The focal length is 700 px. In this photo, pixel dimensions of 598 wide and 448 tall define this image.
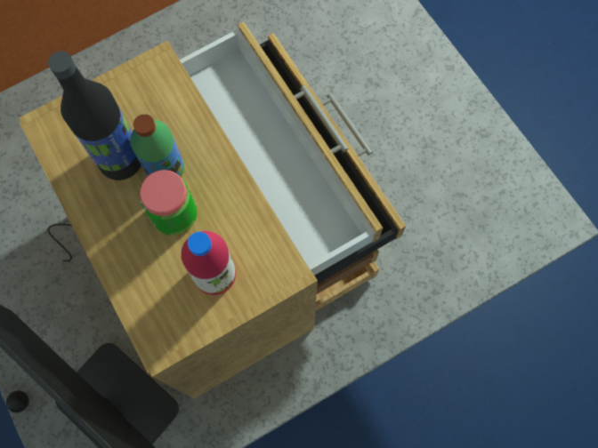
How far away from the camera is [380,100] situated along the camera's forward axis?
1639 millimetres

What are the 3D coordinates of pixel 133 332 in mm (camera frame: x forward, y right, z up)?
(1049, -250, -165)

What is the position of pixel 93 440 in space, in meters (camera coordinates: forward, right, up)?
(1.393, -0.414, -0.438)

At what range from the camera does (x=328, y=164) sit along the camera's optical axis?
45.87 inches

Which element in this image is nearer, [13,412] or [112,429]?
[112,429]

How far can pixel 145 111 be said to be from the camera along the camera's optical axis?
1.17 metres

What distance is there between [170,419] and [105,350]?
0.20m

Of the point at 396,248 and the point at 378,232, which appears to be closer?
the point at 378,232

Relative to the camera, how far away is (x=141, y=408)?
1.41 meters

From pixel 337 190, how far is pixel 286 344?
429 millimetres

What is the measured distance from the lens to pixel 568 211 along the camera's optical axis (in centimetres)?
155.0

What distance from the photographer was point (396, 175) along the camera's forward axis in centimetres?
157.9

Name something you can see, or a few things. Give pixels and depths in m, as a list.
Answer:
- bottle [208,262]: 0.939 m
- monitor [68,386]: 1.137 m
- jar [168,203]: 1.004 m

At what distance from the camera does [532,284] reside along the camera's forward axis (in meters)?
2.46

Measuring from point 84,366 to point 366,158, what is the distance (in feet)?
2.50

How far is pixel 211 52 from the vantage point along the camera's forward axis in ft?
4.11

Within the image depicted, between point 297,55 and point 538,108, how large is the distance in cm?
134.4
